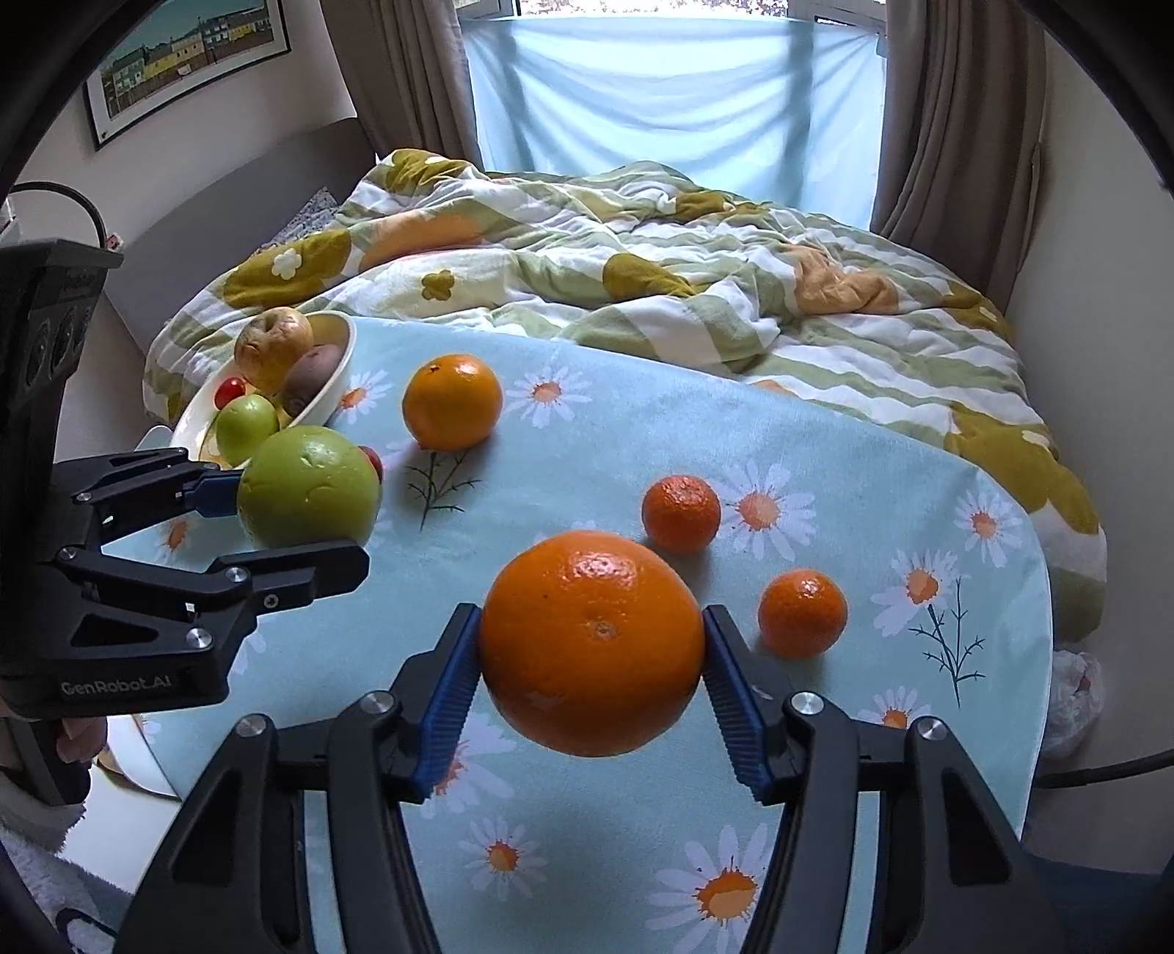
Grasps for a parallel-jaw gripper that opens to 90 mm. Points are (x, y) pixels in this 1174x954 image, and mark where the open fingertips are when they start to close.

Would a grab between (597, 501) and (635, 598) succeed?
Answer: No

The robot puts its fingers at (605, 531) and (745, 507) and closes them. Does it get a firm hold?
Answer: Yes

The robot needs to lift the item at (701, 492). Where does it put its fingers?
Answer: [[619, 517], [739, 535]]

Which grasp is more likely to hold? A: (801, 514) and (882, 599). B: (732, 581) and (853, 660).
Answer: B

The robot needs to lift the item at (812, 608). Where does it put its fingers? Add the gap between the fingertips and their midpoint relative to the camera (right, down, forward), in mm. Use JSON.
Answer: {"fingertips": [[745, 580], [838, 670]], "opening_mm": 59, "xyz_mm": [88, 53, 174]}

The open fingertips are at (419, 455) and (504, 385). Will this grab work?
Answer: Yes

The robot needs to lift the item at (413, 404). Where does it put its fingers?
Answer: [[394, 442], [518, 387]]

